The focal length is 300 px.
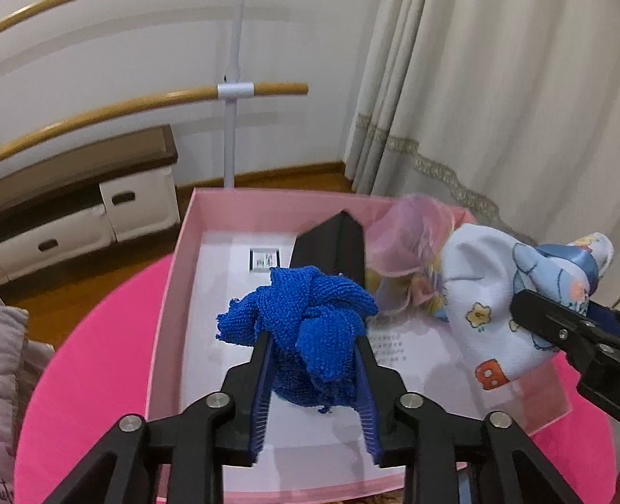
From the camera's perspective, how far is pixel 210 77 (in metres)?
1.150

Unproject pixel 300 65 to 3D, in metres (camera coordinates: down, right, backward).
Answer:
(-0.884, -0.041, -1.277)

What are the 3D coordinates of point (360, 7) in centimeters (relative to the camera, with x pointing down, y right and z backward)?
(-118.0, 24.4, -113.0)

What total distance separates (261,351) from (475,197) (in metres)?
1.278

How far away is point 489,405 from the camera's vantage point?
227 millimetres

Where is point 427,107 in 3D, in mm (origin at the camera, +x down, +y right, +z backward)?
(-656, 532, -1222)

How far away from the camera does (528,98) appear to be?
2.534 feet

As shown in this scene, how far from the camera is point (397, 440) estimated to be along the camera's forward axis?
0.064 m

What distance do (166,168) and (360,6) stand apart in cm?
117.7

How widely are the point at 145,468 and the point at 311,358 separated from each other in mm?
68

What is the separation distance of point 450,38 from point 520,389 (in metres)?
1.280

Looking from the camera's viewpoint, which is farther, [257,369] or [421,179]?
[421,179]

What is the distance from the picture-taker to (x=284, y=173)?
1719 millimetres

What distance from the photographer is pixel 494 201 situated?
1056 mm

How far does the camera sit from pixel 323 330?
11.3cm

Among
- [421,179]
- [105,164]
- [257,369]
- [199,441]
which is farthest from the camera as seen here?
[421,179]

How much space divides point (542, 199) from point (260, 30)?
1.298m

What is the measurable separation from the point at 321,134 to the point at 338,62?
42.4cm

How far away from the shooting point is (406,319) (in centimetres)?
28.9

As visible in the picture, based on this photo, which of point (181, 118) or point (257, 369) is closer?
point (257, 369)

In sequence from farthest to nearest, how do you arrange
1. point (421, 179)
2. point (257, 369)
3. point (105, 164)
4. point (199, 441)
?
point (421, 179) > point (105, 164) > point (257, 369) > point (199, 441)

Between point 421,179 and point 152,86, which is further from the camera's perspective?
point 421,179

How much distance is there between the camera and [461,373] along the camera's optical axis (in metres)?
0.248
